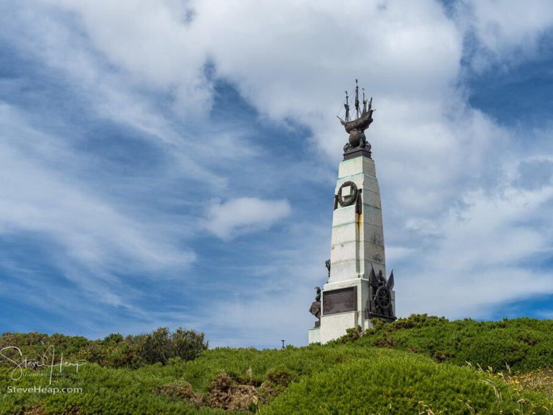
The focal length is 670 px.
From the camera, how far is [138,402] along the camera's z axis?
11705mm

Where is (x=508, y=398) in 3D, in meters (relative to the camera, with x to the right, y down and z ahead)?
(3.74, 3.09, 10.69)

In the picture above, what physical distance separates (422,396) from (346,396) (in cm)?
121

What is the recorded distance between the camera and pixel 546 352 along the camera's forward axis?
19.9 meters

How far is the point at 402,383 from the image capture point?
10874mm

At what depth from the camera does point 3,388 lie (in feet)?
41.0

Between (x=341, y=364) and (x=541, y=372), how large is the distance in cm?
903

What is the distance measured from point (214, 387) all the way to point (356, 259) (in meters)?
15.9

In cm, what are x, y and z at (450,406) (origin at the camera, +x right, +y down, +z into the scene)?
(270, 308, 1029)

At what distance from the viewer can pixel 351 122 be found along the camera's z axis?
106 ft

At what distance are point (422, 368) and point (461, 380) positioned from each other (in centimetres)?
74

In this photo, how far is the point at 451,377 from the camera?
11.2 meters

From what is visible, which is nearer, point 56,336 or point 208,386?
point 208,386

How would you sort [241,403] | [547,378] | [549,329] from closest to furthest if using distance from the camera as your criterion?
1. [241,403]
2. [547,378]
3. [549,329]

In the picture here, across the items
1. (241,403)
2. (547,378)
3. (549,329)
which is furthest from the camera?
(549,329)

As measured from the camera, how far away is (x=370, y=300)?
92.4 ft

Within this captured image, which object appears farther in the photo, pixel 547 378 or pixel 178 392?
pixel 547 378

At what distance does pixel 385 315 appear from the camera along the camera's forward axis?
2866cm

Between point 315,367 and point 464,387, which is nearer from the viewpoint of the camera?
point 464,387

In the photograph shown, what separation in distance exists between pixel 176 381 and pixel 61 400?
303cm

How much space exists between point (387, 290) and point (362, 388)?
18414mm

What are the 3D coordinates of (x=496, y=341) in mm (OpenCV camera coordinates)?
(6843, 4151, 20578)

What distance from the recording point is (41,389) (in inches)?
467
